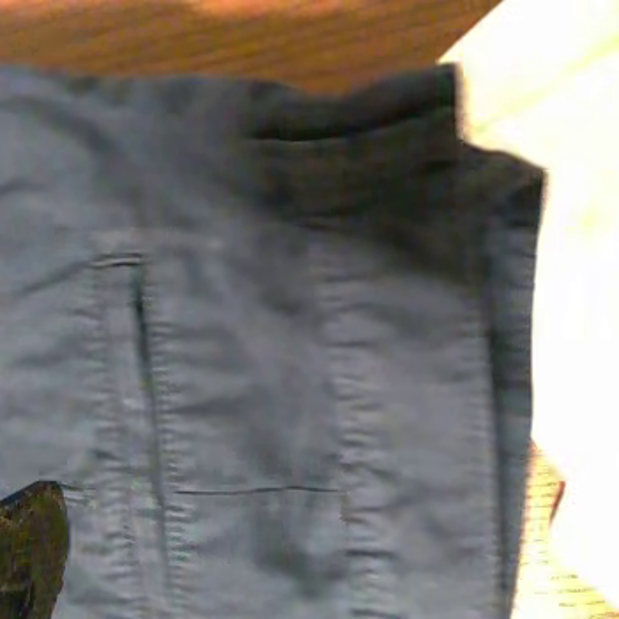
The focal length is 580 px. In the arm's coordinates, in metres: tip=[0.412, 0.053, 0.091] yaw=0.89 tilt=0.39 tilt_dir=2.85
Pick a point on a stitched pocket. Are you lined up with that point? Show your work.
Stitched pocket: at (138, 372)
Going straight down, the gripper lands at: (389, 407)
Error right in the image ≈ -0.088 m
Error up in the image ≈ 0.007 m
Image right, in the arm's axes = (cos(yaw), sin(yaw)) = (cos(0.89), sin(0.89)) = (0.629, 0.777)
Image up, in the arm's axes = (-sin(yaw), cos(yaw)) = (-0.777, 0.629)
Move = error right × image right + error up × image up = -0.088 × (0.629, 0.777) + 0.007 × (-0.777, 0.629) = (-0.061, -0.064) m
New position = tip + move = (0.412, 0.053) + (-0.061, -0.064) = (0.351, -0.011) m
Length of the move = √((-0.061)² + (-0.064)²) = 0.088 m
Lined up (within 0.02 m)? 0.088 ≥ 0.02, so no
